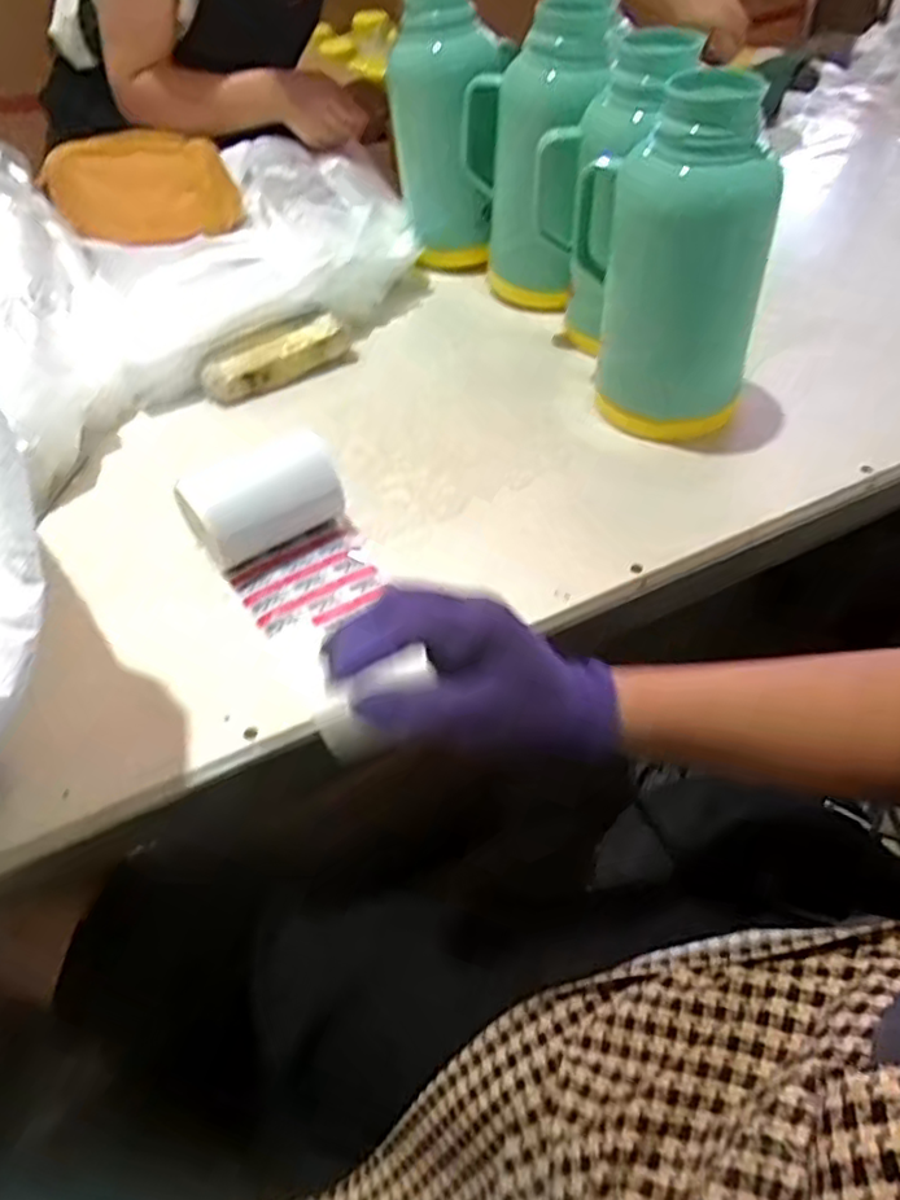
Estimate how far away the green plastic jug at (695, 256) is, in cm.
65.8
